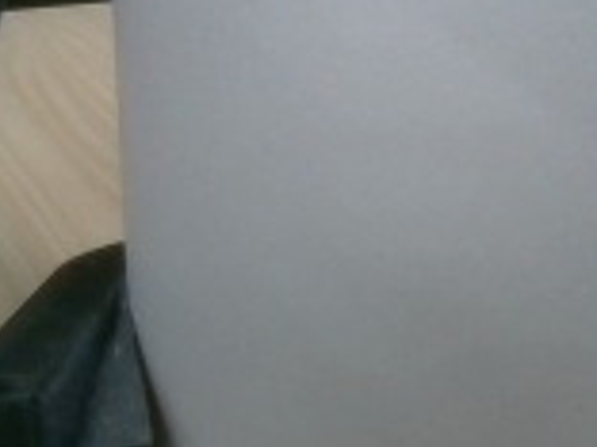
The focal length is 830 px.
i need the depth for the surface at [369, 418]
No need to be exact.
6 cm from the camera.
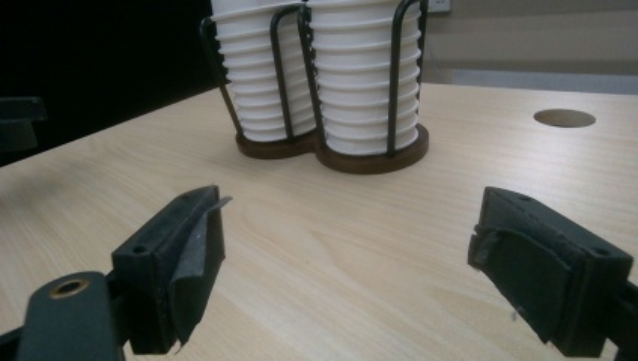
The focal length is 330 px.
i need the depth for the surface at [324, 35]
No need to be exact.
24 cm from the camera.
